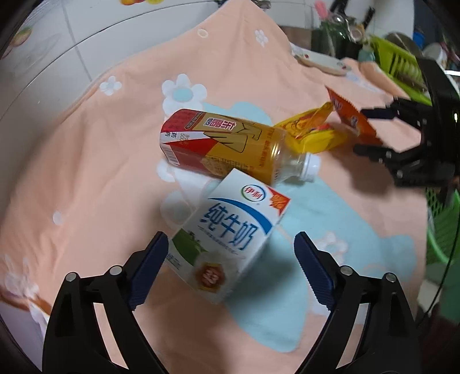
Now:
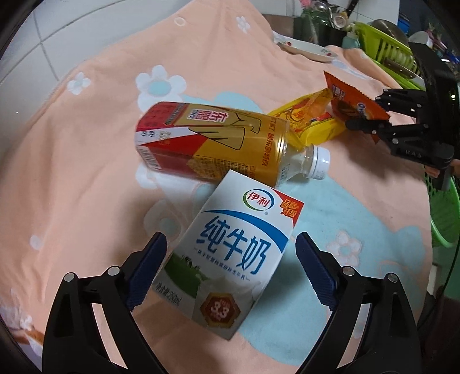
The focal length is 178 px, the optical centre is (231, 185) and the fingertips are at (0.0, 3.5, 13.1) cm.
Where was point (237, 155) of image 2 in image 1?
[239, 157]
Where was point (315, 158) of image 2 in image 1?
[306, 163]
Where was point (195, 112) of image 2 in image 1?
[210, 120]
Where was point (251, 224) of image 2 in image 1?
[244, 211]
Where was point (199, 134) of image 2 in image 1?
[212, 138]
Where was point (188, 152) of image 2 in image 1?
[202, 152]
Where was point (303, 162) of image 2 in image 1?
[297, 166]
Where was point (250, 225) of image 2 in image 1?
[244, 212]
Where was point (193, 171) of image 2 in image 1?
[205, 168]
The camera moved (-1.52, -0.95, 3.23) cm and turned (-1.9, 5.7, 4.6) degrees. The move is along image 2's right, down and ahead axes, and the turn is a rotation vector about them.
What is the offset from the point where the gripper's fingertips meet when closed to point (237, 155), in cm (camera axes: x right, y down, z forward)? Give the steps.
Match in image 1: (239, 157)
Lens distortion: small
With the camera's turn undone = (239, 157) rotated by (1.9, -5.7, -4.6) degrees = (219, 151)
Disparity in x = 219 - 237 = -18 px
Pixels from centre = 219 - 231 = -12 px
Depth = (focal length * move right - pixels from centre * move ahead) / disparity = (178 * (-1.52) - (-12) * 3.23) / (-18) = (-270.56 - (-38.76)) / (-18) = -231.8 / (-18) = 12.9 cm
Right of the camera = (x - centre x) * depth / focal length = (237 - 231) * 12.9 / 178 = 0.4 cm
Down from the camera = (y - centre y) * depth / focal length = (155 - 185) * 12.9 / 178 = -2.2 cm
From the fingertips = (right, down, depth) - fingertips = (0.4, -2.2, 12.9) - (0.0, 3.5, 13.1) = (0.4, -5.7, -0.2) cm
Is that point where the fingertips would close? no
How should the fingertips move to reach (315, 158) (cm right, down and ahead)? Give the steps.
Match in image 1: (306, 163)
Lens distortion: small
With the camera's turn undone = (306, 163) rotated by (1.9, -5.7, -4.6) degrees = (284, 153)
Disparity in x = 284 - 315 = -31 px
Pixels from centre = 284 - 231 = 53 px
Depth = (focal length * move right - pixels from centre * move ahead) / disparity = (178 * (-1.52) - 53 * 3.23) / (-31) = (-270.56 - 171.19) / (-31) = -441.75 / (-31) = 14.2 cm
Right of the camera: about 7.3 cm
Down from the camera: about -2.4 cm
From the fingertips = (right, down, depth) - fingertips = (7.3, -2.4, 14.2) - (0.0, 3.5, 13.1) = (7.3, -5.9, 1.1) cm
Is that point where the fingertips would close? no
